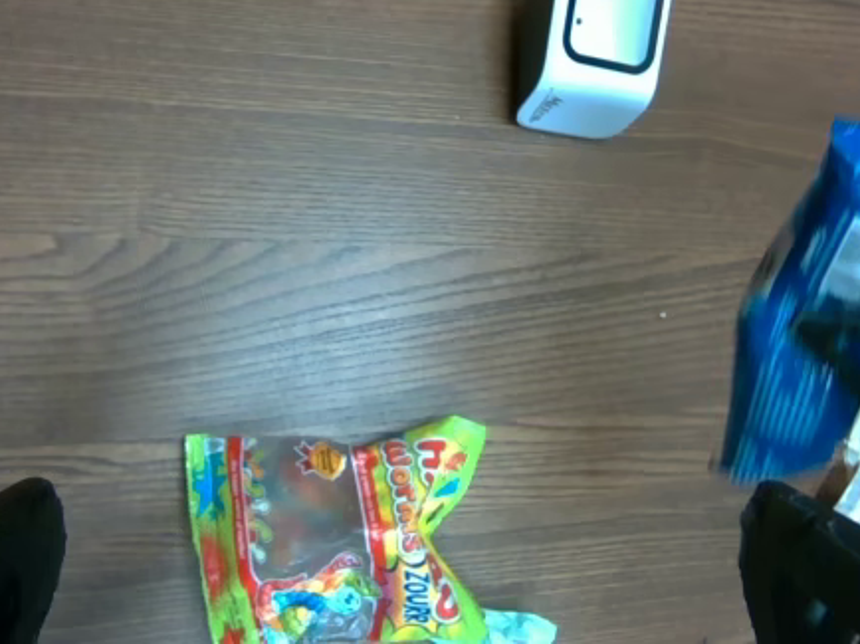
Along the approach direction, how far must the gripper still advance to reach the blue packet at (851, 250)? about 14.8 cm
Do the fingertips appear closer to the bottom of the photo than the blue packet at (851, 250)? yes
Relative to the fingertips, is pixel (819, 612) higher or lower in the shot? lower
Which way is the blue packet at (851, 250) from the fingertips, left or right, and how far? right by 17.0 cm
